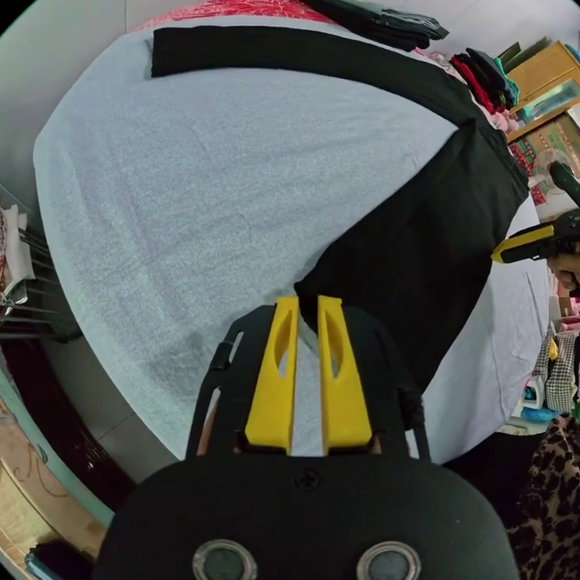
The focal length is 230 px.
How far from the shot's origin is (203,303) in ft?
0.587

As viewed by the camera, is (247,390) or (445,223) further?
(445,223)

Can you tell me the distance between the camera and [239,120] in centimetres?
21.7

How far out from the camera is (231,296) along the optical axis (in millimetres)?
186

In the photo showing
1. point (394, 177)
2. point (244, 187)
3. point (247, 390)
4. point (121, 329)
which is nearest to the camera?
point (247, 390)

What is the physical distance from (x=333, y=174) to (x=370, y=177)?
0.055 m

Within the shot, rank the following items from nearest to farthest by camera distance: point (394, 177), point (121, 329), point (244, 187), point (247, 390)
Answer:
point (247, 390) → point (121, 329) → point (244, 187) → point (394, 177)

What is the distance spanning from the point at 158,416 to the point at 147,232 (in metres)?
0.157

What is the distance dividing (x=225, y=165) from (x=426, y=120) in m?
0.437

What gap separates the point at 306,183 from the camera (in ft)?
0.737

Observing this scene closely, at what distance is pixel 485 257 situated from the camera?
30.5cm

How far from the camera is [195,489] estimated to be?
4.0 cm

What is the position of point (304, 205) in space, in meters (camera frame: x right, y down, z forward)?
(0.014, -0.085, 0.219)

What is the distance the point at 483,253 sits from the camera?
304 mm

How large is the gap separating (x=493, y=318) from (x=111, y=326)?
0.516 metres

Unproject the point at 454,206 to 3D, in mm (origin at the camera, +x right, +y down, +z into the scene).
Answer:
(264, -141, 297)

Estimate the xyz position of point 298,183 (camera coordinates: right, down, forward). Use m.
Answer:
(0.008, -0.111, 0.222)

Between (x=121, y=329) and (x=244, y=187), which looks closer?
(x=121, y=329)

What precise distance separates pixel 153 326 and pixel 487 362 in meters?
0.458

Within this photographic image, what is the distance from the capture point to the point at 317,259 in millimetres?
213

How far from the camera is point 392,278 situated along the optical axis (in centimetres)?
23.4

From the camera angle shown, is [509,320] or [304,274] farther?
[509,320]

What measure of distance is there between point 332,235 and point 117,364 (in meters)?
0.231
